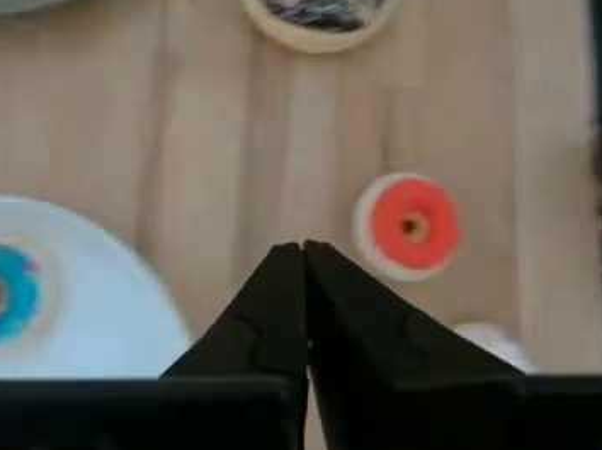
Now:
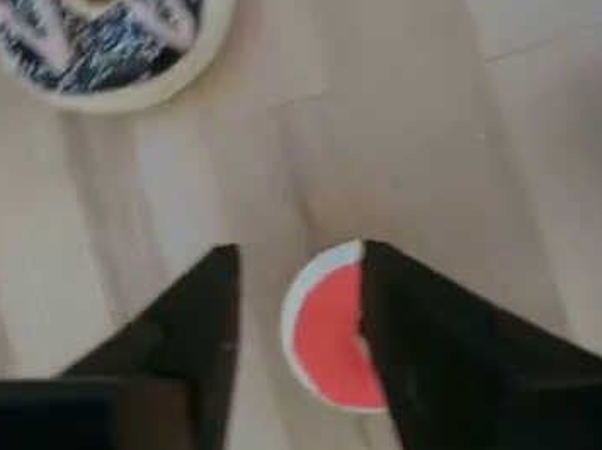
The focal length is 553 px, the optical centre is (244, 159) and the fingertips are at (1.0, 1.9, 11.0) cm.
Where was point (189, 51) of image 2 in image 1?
[364, 28]
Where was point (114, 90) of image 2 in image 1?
[312, 30]
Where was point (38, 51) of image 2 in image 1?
out of view
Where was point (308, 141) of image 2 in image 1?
[400, 114]
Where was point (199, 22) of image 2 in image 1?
[377, 15]
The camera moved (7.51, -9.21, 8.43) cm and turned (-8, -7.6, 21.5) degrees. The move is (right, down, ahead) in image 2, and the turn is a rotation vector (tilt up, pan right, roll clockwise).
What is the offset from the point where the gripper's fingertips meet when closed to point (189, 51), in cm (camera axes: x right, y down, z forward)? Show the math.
In image 1: (364, 28)
Lens distortion: small
Without the rotation = (364, 28) rotated by (8, 7.6, -21.5) degrees = (373, -114)
Disparity in x = 373 − 189 = 184 px
Pixels from centre = 373 − 244 = 129 px
Depth = (focal length × move right − pixels from centre × move ahead) ÷ disparity = (553 × 7.51 − 129 × 8.43) ÷ 184 = (4153.03 − 1087.47) ÷ 184 = 3065.56 ÷ 184 = 16.7 cm
Right of the camera = (x − centre x) × depth ÷ focal length = (189 − 244) × 16.7 ÷ 553 = -1.7 cm
Down from the camera = (y − centre y) × depth ÷ focal length = (51 − 159) × 16.7 ÷ 553 = -3.3 cm
From the fingertips = (right, down, depth) − fingertips = (-1.7, -3.3, 16.7) − (1.0, 1.9, 11.0) = (-2.7, -5.2, 5.7) cm
Would the fingertips close on that exact spot? no
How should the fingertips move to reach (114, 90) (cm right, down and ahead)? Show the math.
In image 1: (312, 30)
Lens distortion: small
Without the rotation = (312, 30) rotated by (8, 7.6, -21.5) degrees = (320, -88)
Disparity in x = 320 − 114 = 206 px
Pixels from centre = 320 − 244 = 76 px
Depth = (focal length × move right − pixels from centre × move ahead) ÷ disparity = (553 × 7.51 − 76 × 8.43) ÷ 206 = (4153.03 − 640.68) ÷ 206 = 3512.35 ÷ 206 = 17.1 cm
Right of the camera = (x − centre x) × depth ÷ focal length = (114 − 244) × 17.1 ÷ 553 = -4.0 cm
Down from the camera = (y − centre y) × depth ÷ focal length = (90 − 159) × 17.1 ÷ 553 = -2.1 cm
From the fingertips = (right, down, depth) − fingertips = (-4.0, -2.1, 17.1) − (1.0, 1.9, 11.0) = (-5.0, -4.0, 6.1) cm
Would the fingertips close on that exact spot? no
